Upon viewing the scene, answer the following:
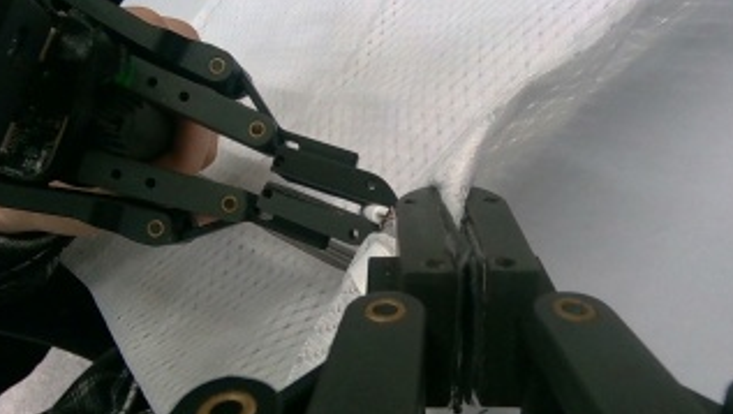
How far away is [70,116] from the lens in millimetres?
146

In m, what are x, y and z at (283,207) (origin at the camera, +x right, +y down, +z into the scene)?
(-0.025, 0.000, 0.157)

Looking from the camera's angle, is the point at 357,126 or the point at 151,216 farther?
the point at 357,126

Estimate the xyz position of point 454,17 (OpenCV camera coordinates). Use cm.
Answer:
(4.3, -9.2, 23.8)

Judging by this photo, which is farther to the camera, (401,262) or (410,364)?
(401,262)

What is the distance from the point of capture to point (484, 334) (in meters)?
0.078

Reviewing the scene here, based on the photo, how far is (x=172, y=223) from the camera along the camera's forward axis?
15.5 centimetres

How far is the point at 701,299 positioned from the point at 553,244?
4.7 cm

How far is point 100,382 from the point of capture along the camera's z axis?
1.287 feet

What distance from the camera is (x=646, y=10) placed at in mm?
177

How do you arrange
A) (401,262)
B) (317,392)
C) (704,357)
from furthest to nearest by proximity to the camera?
(704,357), (401,262), (317,392)

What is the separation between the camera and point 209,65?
0.152 metres

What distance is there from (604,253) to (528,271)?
3.84 inches

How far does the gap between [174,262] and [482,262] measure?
229 mm

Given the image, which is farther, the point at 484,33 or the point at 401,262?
the point at 484,33

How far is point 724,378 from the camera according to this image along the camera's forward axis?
0.417 feet

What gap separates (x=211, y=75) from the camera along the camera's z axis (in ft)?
0.499

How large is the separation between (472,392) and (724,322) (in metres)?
0.095

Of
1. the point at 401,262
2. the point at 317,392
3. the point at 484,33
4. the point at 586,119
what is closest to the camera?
the point at 317,392

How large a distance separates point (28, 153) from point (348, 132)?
0.132 meters

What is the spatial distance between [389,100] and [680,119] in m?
0.124

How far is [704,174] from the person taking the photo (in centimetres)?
14.9

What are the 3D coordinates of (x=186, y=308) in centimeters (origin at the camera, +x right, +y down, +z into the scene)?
(-8.8, 5.0, 25.4)
